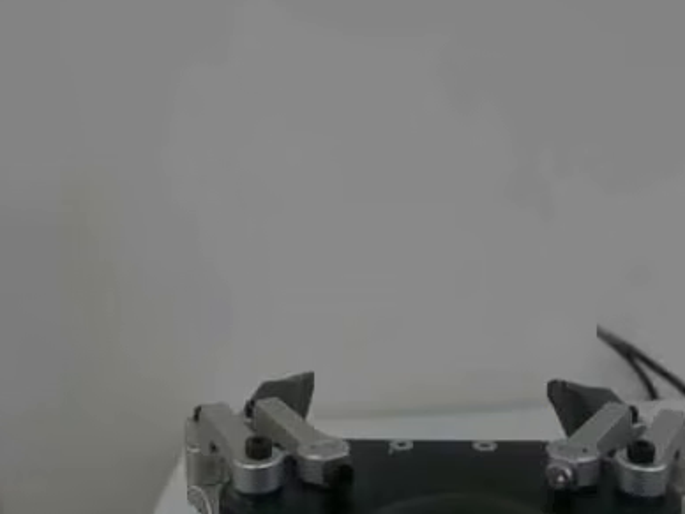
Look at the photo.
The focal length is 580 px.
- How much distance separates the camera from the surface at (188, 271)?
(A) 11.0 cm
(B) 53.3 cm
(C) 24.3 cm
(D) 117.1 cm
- (B)
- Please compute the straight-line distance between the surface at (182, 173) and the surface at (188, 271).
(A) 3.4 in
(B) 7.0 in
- (A)
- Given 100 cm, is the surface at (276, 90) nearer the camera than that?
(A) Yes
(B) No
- (A)
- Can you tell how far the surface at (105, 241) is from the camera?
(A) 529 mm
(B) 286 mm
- (A)
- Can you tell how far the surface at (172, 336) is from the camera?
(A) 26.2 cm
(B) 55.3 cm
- (B)
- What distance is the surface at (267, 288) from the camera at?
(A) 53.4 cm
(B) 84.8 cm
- (A)
